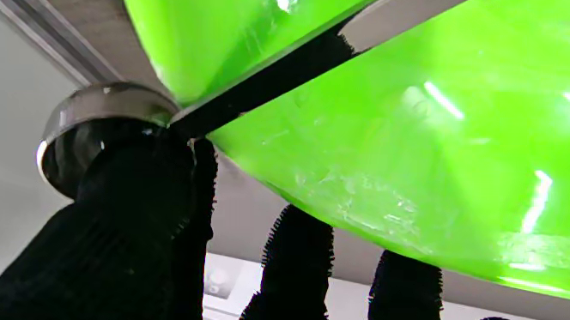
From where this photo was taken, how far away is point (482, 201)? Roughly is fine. 0.13 meters
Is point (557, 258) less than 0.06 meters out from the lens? No
